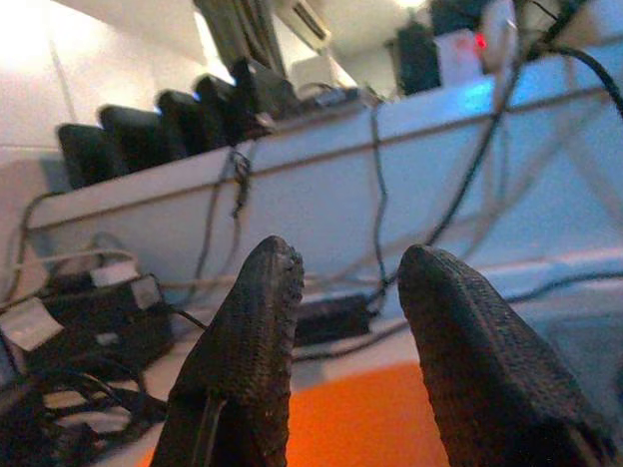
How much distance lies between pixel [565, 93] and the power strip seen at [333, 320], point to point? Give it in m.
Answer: About 0.315 m.
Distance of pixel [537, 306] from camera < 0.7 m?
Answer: yes
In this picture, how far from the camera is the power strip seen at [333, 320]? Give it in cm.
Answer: About 44.5 cm.
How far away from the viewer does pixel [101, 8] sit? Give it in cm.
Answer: That's 85.0 cm.
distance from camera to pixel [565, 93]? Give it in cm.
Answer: Looks like 35.9 cm.
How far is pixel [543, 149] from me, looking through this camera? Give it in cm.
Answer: Somewhere near 38.4 cm.
